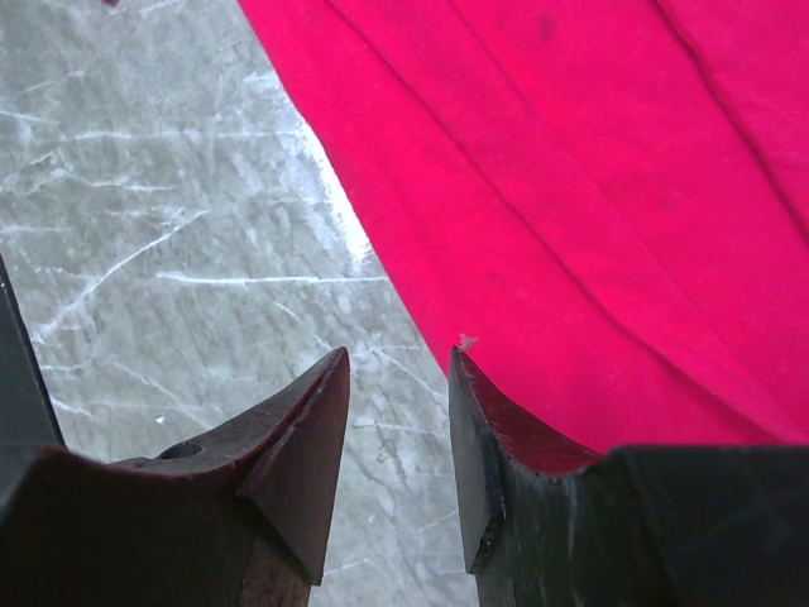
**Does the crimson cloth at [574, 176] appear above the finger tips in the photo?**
Yes.

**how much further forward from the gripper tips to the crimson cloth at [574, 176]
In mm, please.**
103 millimetres.

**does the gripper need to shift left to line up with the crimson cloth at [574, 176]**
No.

